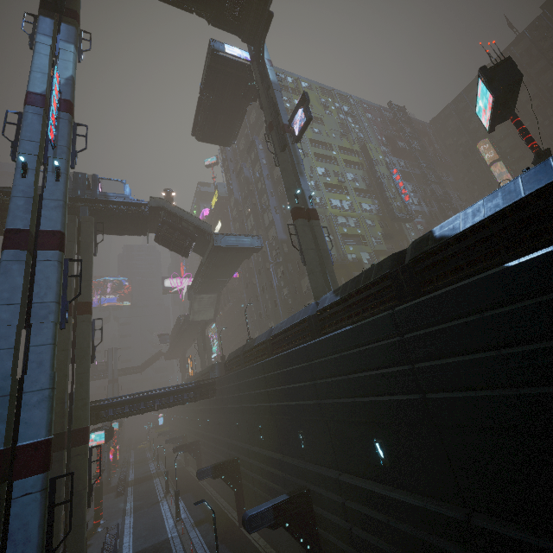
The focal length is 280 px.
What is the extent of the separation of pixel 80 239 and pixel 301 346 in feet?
69.2

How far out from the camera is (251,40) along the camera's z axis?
26.3m

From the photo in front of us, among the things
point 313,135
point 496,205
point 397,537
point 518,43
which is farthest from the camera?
point 518,43

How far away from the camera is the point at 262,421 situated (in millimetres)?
20250

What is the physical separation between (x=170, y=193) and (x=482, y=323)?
50231 mm

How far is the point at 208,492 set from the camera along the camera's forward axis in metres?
32.3

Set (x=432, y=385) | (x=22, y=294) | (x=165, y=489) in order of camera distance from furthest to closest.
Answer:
(x=165, y=489) > (x=22, y=294) > (x=432, y=385)

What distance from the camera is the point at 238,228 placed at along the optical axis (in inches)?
2041

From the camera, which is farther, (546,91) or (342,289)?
(546,91)

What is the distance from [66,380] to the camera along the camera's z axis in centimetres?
1942

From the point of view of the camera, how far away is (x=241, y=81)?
30.2 metres

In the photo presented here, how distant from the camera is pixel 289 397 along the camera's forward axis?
16.1 metres

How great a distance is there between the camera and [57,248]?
42.5ft

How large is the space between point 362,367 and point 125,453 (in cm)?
9554

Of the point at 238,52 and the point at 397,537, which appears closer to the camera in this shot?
the point at 397,537

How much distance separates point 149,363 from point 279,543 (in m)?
69.1

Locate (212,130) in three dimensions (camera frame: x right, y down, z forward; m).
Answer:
(-8.06, -18.48, 35.09)

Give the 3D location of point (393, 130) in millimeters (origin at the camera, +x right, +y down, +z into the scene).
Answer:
(25274, -31616, 59688)

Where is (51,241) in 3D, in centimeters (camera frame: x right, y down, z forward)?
(-1057, -164, 1298)

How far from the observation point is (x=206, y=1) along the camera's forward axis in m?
23.5

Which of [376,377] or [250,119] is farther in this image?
[250,119]

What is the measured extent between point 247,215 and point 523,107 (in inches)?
2229

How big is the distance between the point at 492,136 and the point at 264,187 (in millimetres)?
50982
